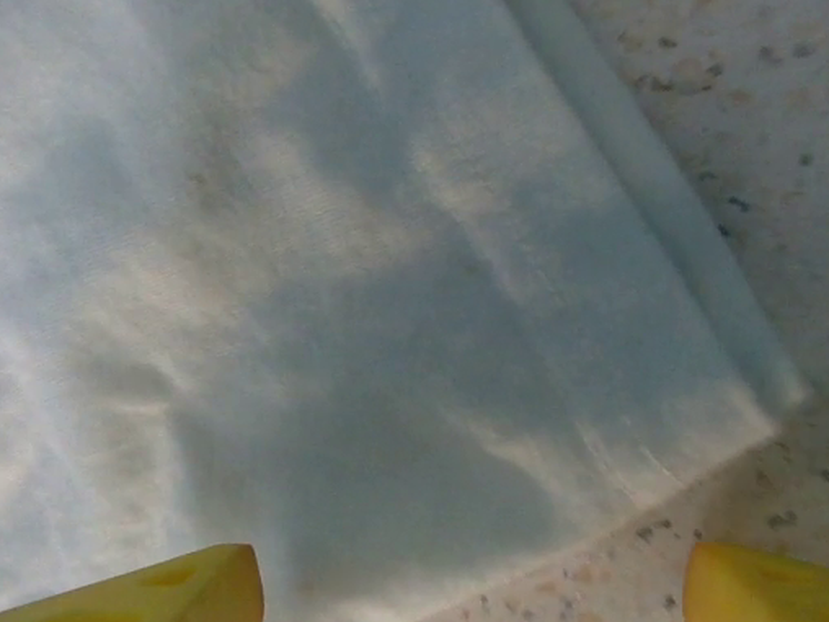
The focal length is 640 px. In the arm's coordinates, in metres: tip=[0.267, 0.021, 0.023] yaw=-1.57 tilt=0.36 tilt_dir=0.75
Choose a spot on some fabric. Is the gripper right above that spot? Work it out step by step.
Fabric: at (317, 276)
Where the gripper would land: (486, 544)
Offset right in the picture ≈ -0.026 m
Offset up in the picture ≈ 0.042 m
Picture right, in the arm's axes = (cos(yaw), sin(yaw)) = (cos(-1.57), sin(-1.57)) = (0.001, -1.000)
Picture up, in the arm's axes = (-sin(yaw), cos(yaw)) = (1.000, 0.001)
Move = offset right × picture right + offset up × picture up = -0.026 × (0.001, -1.000) + 0.042 × (1.000, 0.001) = (0.042, 0.026) m
Goal = tip + move = (0.267, 0.021) + (0.042, 0.026) = (0.309, 0.047) m
Distance to move = √(0.042² + 0.026²) = 0.049 m
Lined up (within 0.02 m)? 0.049 ≥ 0.02, so no
